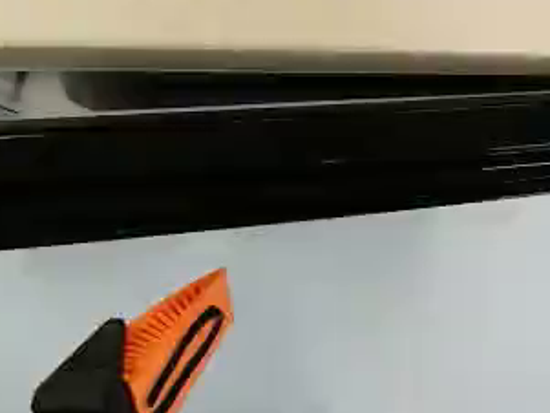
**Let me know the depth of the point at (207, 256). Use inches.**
37.3

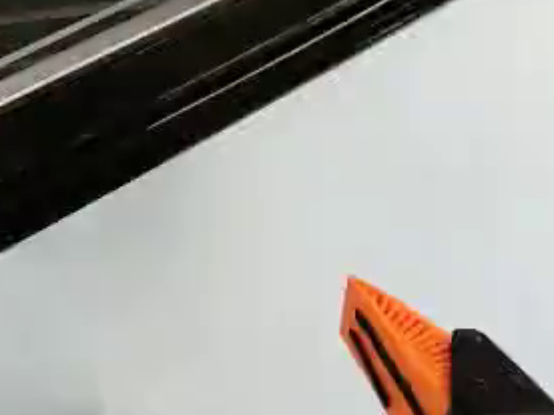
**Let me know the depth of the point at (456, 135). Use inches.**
49.5

